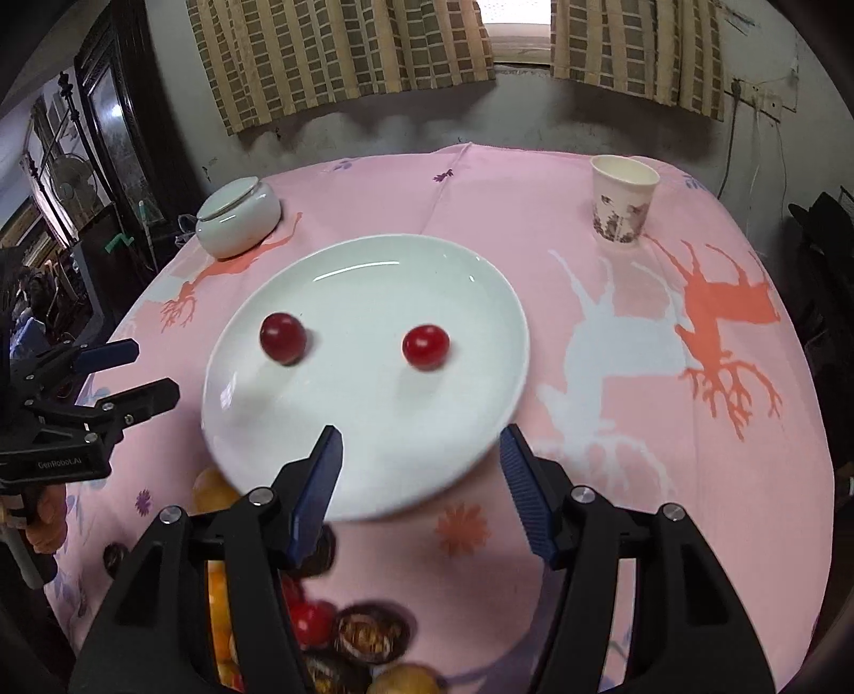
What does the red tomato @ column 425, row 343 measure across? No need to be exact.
~32 millimeters
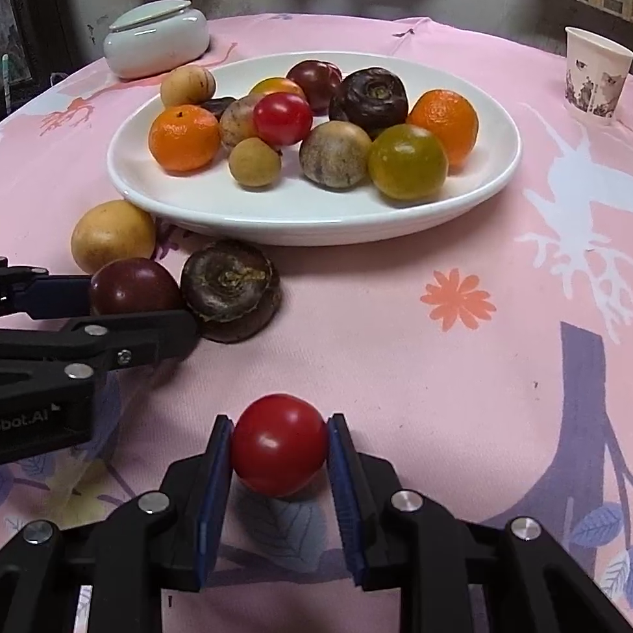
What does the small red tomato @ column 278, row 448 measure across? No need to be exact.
~28 millimeters
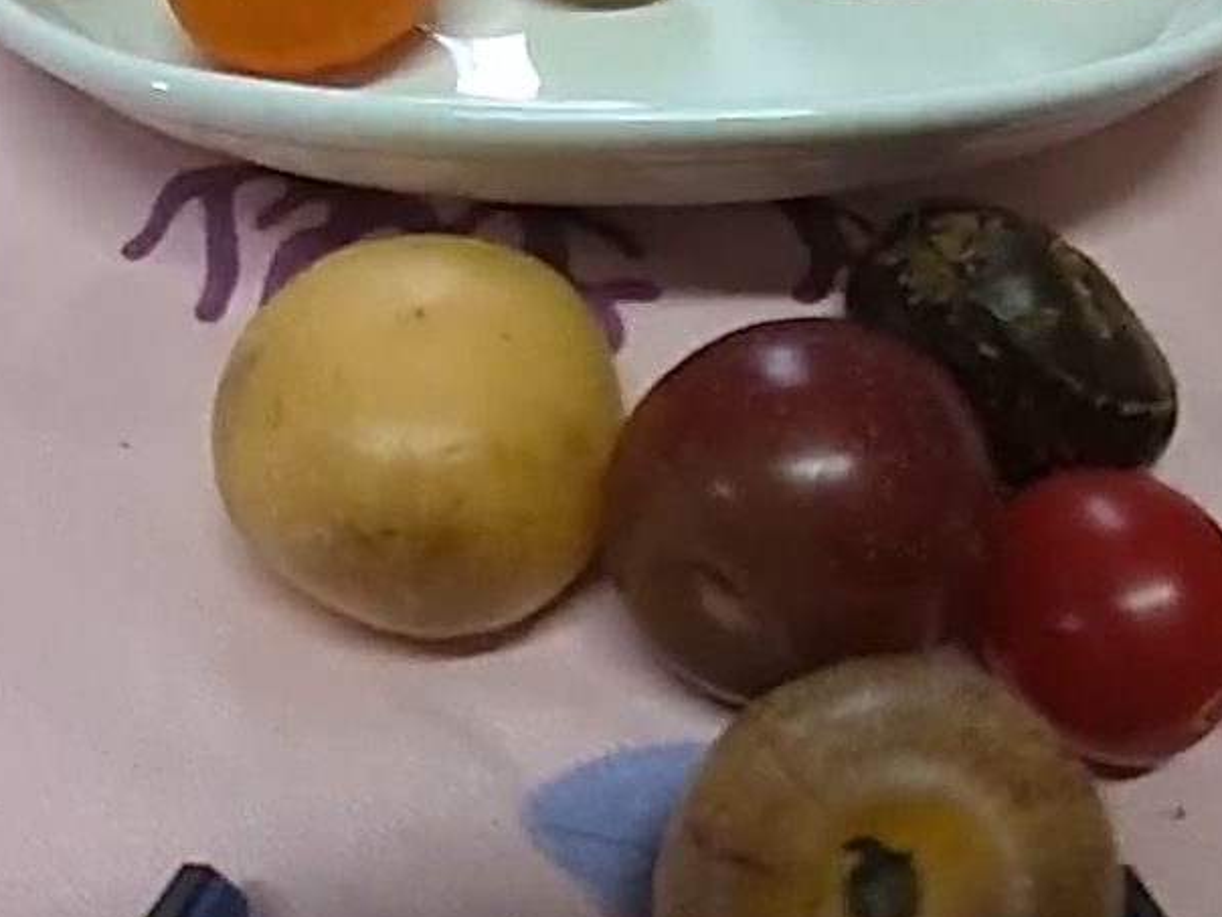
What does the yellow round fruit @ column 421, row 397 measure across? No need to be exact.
~41 millimeters
